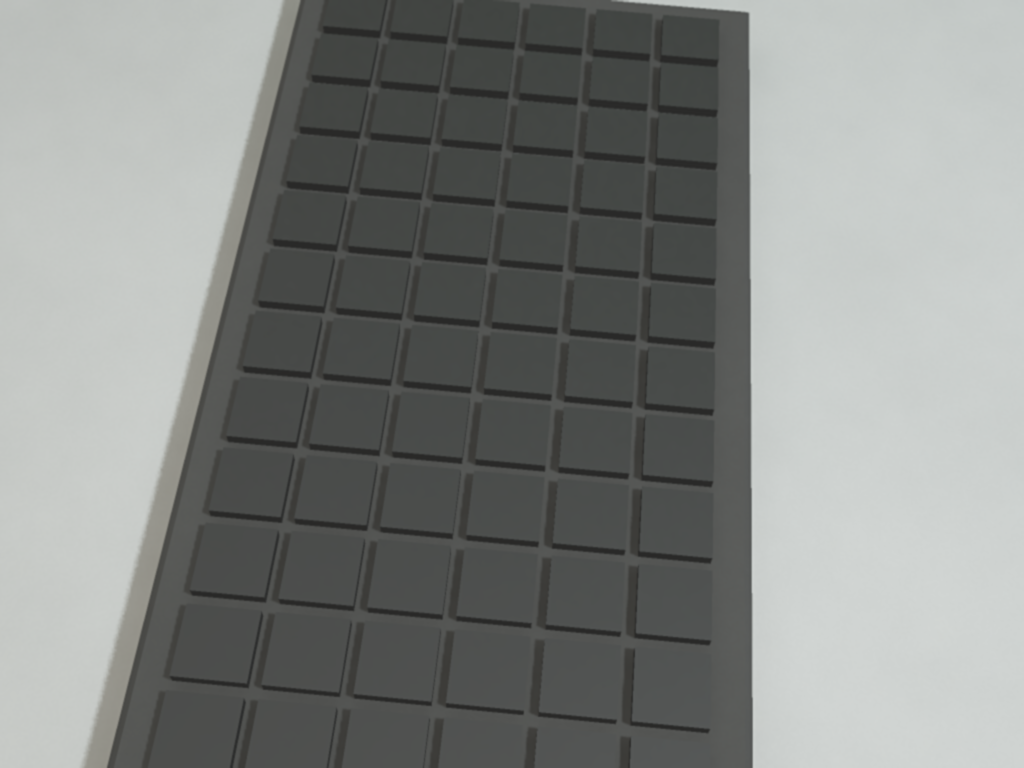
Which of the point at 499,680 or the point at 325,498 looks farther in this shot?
the point at 325,498

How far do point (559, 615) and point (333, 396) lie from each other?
2.93 inches

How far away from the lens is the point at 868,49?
40.1cm

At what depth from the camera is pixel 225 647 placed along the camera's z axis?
27.8 centimetres

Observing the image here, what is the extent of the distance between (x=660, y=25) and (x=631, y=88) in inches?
1.17

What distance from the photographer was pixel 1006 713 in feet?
0.961

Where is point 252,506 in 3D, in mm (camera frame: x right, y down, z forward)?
(-57, 27, 296)

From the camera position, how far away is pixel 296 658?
0.277 metres

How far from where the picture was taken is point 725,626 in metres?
0.287

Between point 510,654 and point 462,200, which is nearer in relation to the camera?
point 510,654

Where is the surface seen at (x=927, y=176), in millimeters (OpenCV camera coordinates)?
(116, -58, 375)

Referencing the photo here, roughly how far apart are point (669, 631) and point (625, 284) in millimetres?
91

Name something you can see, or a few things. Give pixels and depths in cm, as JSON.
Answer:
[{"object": "keyboard", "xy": [474, 407], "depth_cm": 31.4}]

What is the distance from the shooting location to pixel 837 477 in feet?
1.060

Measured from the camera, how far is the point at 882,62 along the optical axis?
0.398m

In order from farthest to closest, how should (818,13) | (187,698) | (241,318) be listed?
1. (818,13)
2. (241,318)
3. (187,698)

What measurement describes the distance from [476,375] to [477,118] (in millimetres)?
80

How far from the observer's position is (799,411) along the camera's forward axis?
0.333 meters
